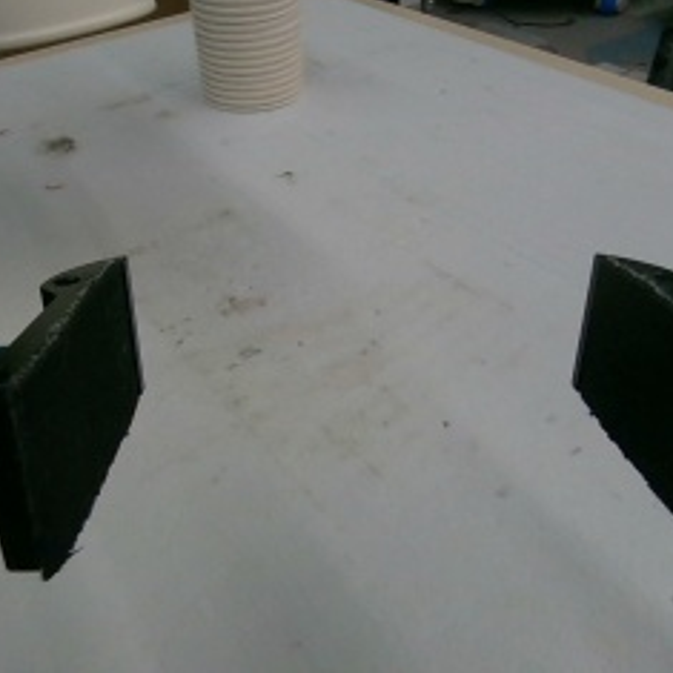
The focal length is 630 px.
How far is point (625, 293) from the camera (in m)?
0.098
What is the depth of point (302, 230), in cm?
31.8
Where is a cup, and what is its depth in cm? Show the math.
Pixel: (244, 15)
Edge pixels: (199, 48), (302, 48)
Size in the image = 302 - 199 = 103 px
Physical size ≈ 6.9 cm
Depth = focal length * physical size / size in the image = 630 * 6.9 / 103 = 42.2 cm
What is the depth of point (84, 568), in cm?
19.0
